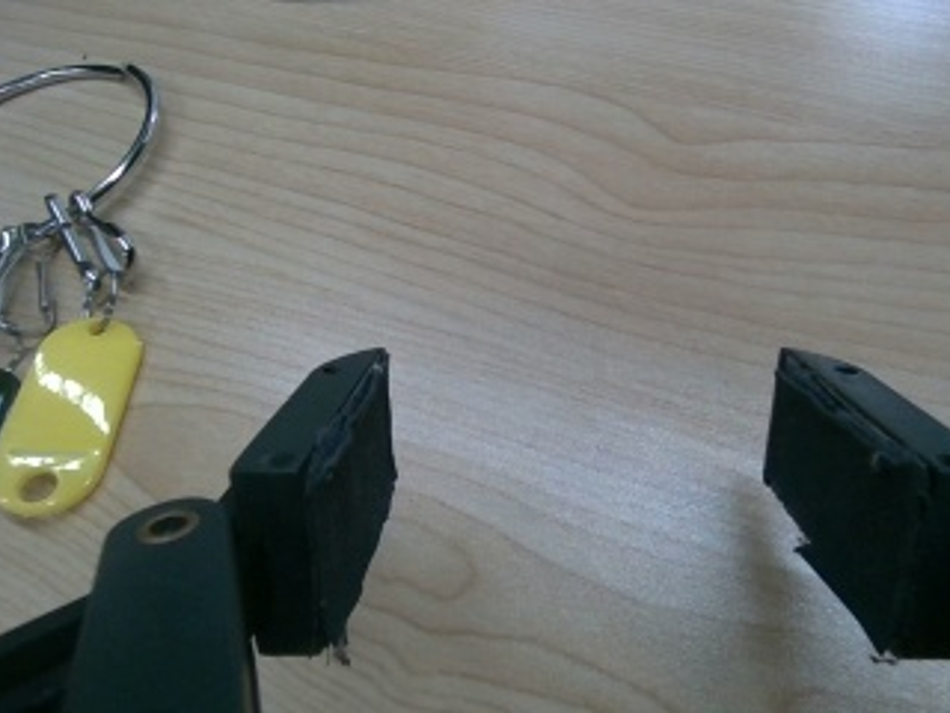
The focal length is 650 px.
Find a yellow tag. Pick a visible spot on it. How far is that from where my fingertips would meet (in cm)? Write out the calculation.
Where the fingertips would meet: pixel (575, 393), depth ≈ 11.2 cm
Yellow tag: pixel (60, 414), depth ≈ 14.0 cm
Ahead = object depth - fingertip depth = 14.0 - 11.2 = 2.8 cm
Right of the fingertips ≈ -11.0 cm
Down from the fingertips ≈ 0.6 cm
Total distance = √(ahead² + right² + down²) = √(2.8² + (-11.0)² + 0.6²) = 11.4 cm
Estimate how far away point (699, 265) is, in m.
0.15
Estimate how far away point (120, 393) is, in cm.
14.6
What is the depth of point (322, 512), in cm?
6.8
